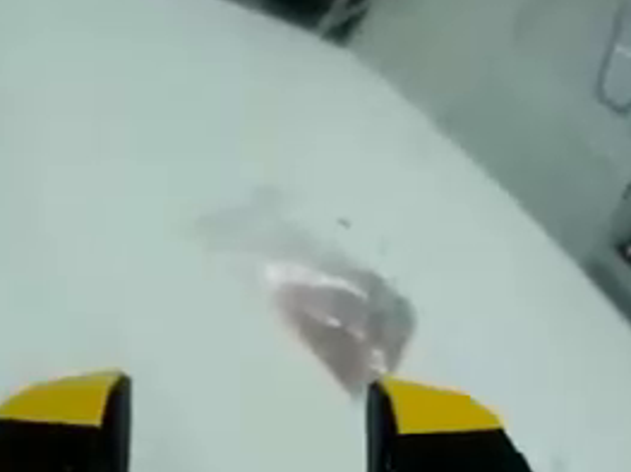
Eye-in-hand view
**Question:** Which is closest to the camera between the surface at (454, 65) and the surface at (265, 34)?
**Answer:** the surface at (265, 34)

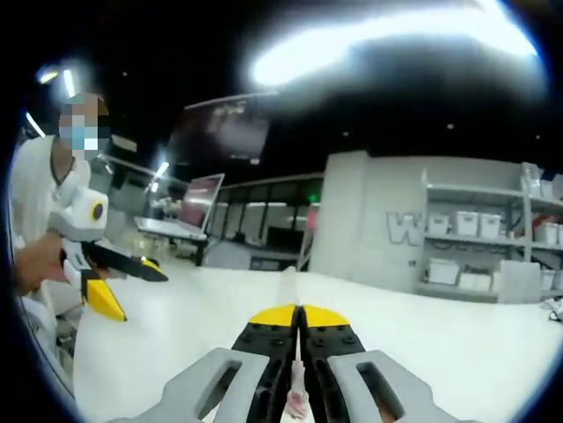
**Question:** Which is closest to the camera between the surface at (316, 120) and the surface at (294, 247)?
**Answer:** the surface at (316, 120)

